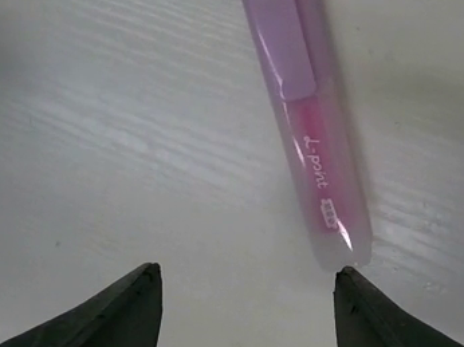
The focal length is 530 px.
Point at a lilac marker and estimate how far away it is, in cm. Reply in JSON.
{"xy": [283, 4], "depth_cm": 17.0}
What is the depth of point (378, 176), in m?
0.204
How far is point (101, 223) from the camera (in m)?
0.244
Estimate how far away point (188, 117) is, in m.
0.210
